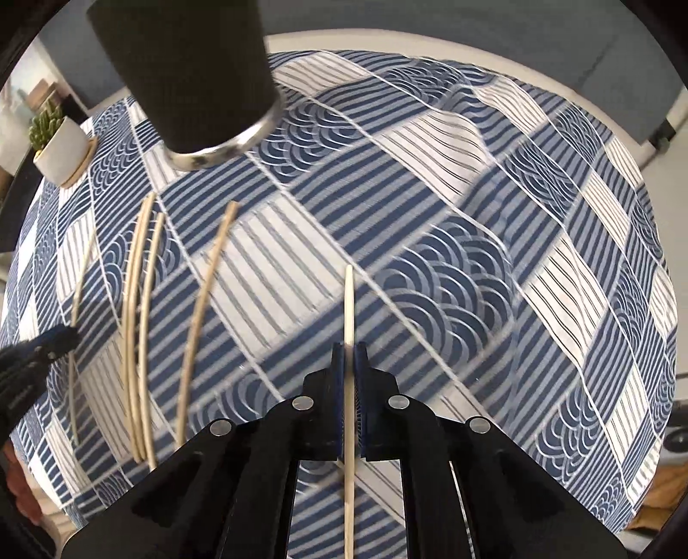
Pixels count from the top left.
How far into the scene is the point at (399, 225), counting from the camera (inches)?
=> 5.8 inches
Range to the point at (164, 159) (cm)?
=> 17.0 centimeters
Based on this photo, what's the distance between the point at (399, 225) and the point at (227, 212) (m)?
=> 0.106 meters
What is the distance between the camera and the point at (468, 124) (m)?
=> 0.173 meters
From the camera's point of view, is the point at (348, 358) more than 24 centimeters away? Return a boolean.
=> false
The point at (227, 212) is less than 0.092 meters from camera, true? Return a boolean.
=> false
